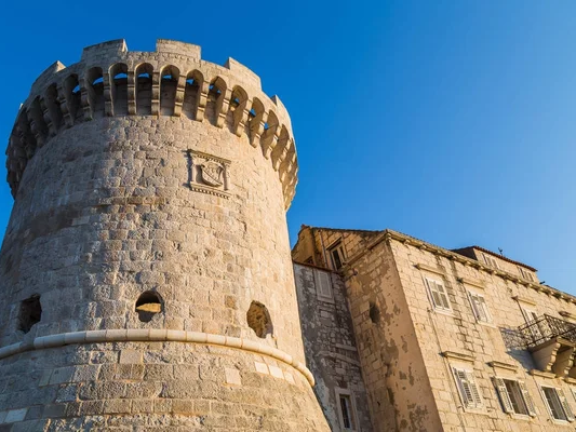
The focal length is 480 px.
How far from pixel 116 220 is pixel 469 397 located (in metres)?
10.2

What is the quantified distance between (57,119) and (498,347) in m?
13.9

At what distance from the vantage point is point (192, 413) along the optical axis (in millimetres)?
6115

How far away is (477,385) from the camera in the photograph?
13162 millimetres

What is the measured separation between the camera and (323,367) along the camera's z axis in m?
13.3

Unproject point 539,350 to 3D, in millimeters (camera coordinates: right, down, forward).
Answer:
(8253, 4413, 15808)

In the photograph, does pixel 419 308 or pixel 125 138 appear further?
pixel 419 308

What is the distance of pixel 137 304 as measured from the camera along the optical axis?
294 inches

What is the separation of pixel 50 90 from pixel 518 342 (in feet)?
51.0

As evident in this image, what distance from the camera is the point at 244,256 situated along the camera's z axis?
840cm

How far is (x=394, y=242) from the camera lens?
589 inches

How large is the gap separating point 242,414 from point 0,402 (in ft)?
10.6

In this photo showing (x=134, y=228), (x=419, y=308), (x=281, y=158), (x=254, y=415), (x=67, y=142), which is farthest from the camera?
(x=419, y=308)

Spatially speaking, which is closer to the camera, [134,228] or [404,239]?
[134,228]

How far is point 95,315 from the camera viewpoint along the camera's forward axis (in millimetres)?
6808

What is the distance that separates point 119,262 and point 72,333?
4.05 ft

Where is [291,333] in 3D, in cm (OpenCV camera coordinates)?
(6, 216, 878)

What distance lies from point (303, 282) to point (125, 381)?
29.1ft

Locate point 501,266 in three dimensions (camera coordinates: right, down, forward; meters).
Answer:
(9.52, 2.24, 21.42)

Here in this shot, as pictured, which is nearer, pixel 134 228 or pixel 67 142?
pixel 134 228

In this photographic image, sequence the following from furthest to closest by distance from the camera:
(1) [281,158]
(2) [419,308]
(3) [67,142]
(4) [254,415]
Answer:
(2) [419,308] > (1) [281,158] > (3) [67,142] > (4) [254,415]

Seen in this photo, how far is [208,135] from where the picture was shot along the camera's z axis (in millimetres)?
9491

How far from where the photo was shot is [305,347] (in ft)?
43.3
